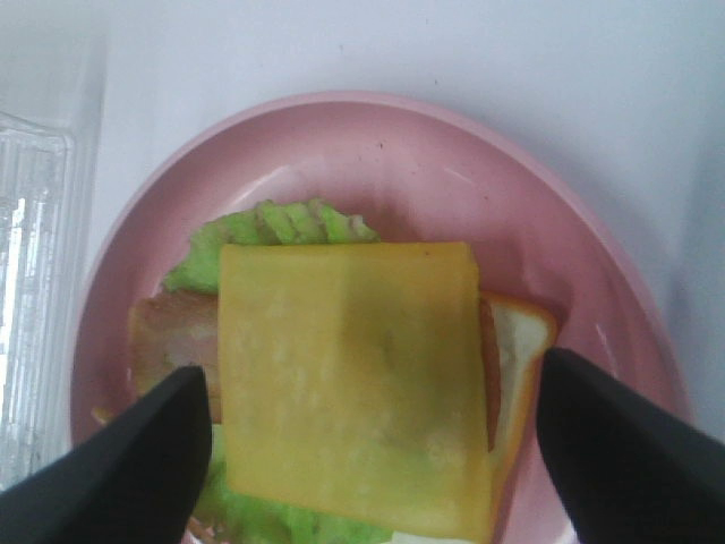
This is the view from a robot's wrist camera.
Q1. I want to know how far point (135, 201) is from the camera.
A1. about 195 millimetres

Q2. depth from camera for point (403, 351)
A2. about 154 millimetres

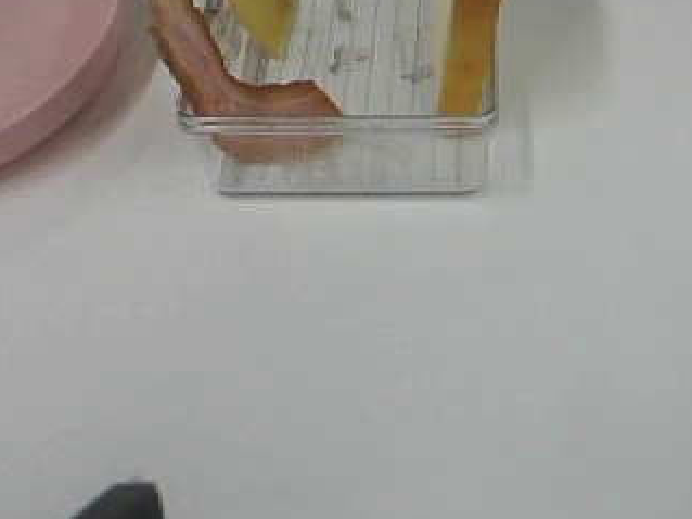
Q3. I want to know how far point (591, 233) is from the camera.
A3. about 448 millimetres

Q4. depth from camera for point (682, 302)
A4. about 420 millimetres

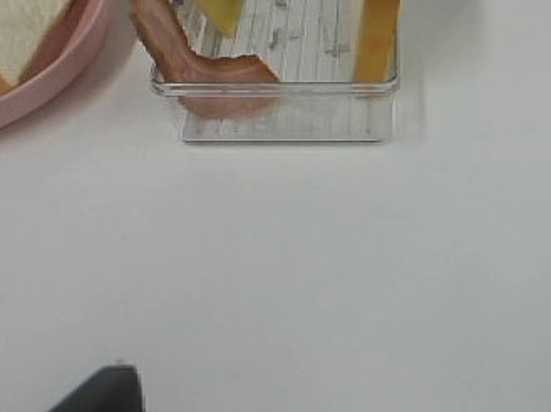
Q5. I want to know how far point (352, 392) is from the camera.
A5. about 374 millimetres

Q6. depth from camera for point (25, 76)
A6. about 523 millimetres

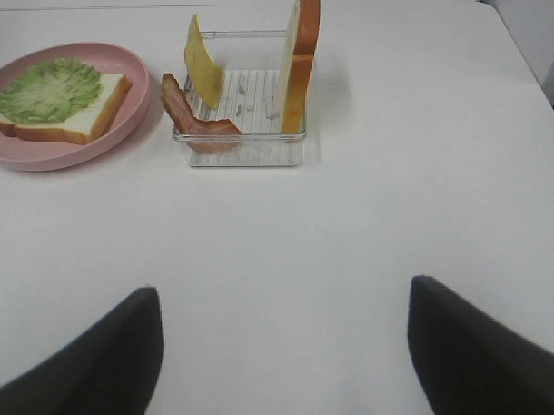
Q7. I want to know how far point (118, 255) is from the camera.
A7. about 413 millimetres

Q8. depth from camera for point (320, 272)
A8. about 392 millimetres

